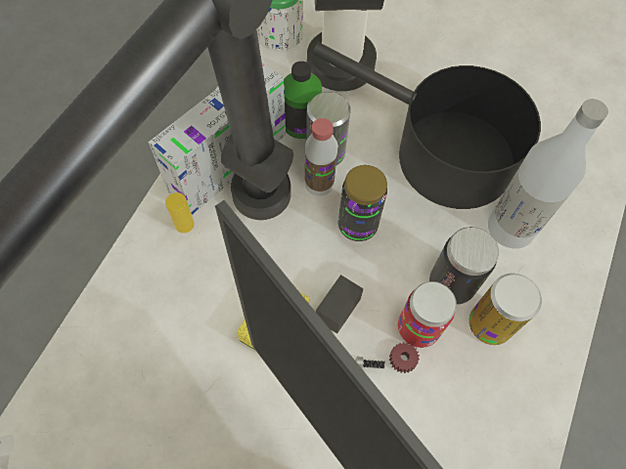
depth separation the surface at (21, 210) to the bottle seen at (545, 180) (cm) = 29
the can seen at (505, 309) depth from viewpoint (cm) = 77
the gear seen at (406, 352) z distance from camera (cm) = 85
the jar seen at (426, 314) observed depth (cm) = 78
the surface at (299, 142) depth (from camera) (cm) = 102
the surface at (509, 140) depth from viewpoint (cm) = 102
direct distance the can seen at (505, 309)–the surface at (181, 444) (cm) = 46
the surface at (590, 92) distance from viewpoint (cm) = 108
